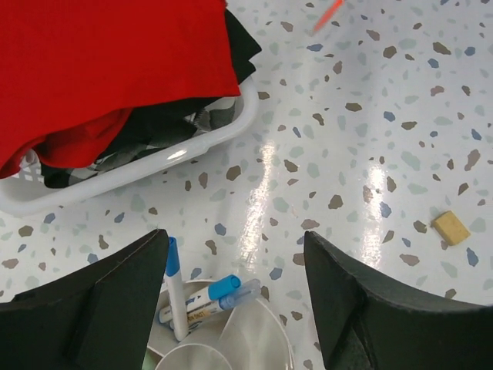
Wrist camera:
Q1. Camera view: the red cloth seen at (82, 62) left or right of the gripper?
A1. left

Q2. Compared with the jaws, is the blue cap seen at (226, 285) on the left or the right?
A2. left

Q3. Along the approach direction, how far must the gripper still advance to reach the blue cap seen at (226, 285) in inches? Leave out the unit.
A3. 0.7

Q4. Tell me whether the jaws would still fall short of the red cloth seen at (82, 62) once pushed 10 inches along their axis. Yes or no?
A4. No.

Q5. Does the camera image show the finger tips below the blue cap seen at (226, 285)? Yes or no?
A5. No.

